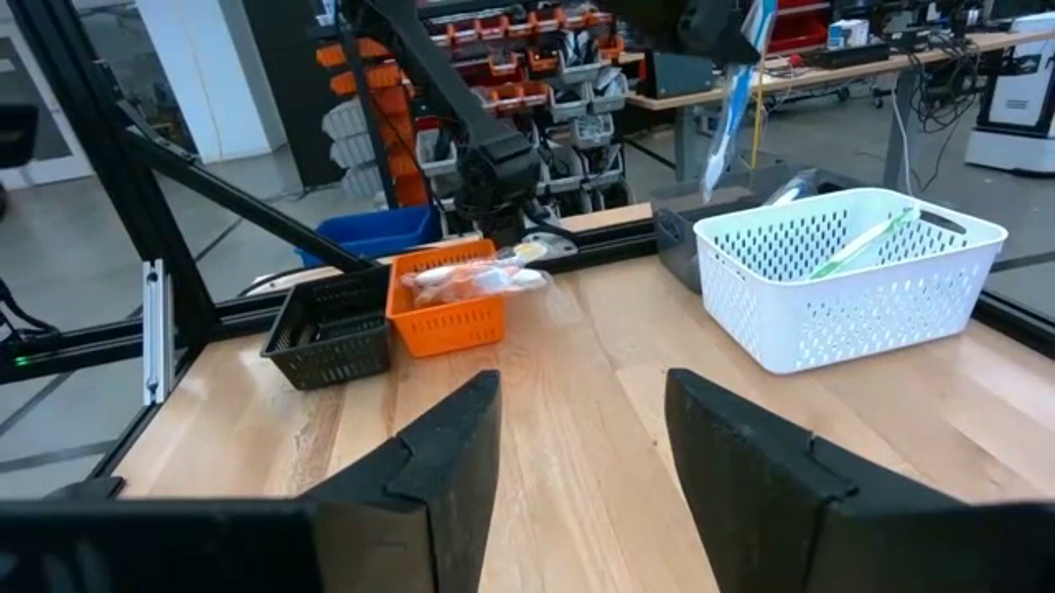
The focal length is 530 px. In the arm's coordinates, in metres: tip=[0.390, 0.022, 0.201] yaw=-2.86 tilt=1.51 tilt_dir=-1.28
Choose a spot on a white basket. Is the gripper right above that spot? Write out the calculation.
White basket: pixel (808, 323)
Where the gripper would land: below the image
Gap right in the image ≈ 0.169 m
Gap up in the image ≈ 0.250 m
Image right, in the arm's axes = (cos(yaw), sin(yaw)) = (cos(-2.86), sin(-2.86)) = (-0.961, -0.278)
Image up, in the arm's axes = (-sin(yaw), cos(yaw)) = (0.278, -0.961)
Move = gap right · image right + gap up · image up = 0.169 · (-0.961, -0.278) + 0.250 · (0.278, -0.961) = (-0.093, -0.287) m
Goal = tip + move = (0.390, 0.022) + (-0.093, -0.287) = (0.297, -0.265) m
Length of the move = √((-0.093)² + (-0.287)²) = 0.302 m
Lined up (within 0.02 m)? 0.302 ≥ 0.02, so no
